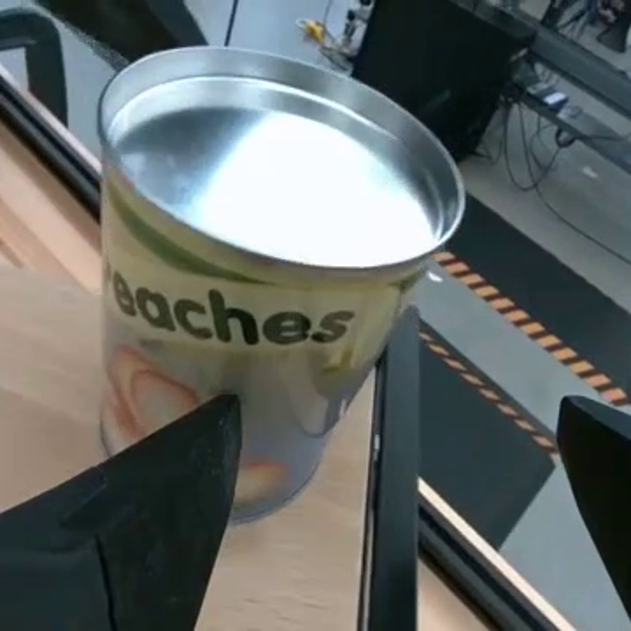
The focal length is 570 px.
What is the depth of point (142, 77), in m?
0.104
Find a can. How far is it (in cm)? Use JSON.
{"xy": [283, 190], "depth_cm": 9.8}
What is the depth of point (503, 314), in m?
1.830
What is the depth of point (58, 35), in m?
0.523
